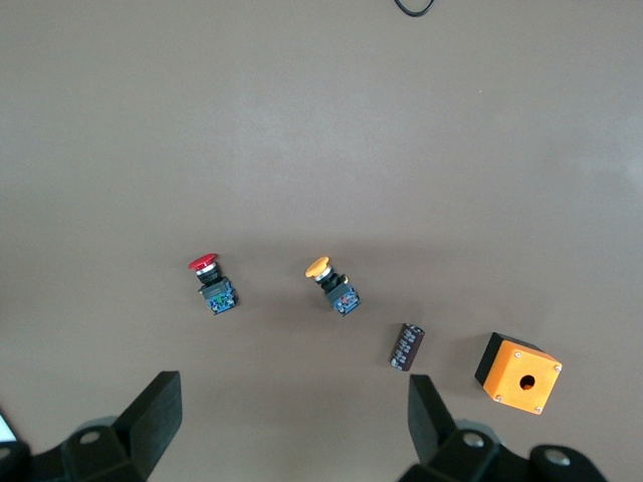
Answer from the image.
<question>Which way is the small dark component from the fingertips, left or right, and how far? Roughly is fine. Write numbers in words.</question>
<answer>one hundred thirty millimetres to the right</answer>
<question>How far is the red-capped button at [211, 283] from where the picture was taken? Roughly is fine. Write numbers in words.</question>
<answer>five hundred twenty-seven millimetres</answer>
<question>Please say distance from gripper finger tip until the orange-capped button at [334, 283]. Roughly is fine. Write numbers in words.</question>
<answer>three hundred sixty-four millimetres</answer>
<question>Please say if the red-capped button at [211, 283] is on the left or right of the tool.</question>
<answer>left</answer>
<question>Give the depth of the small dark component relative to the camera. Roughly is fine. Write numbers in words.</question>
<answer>five hundred forty-four millimetres</answer>
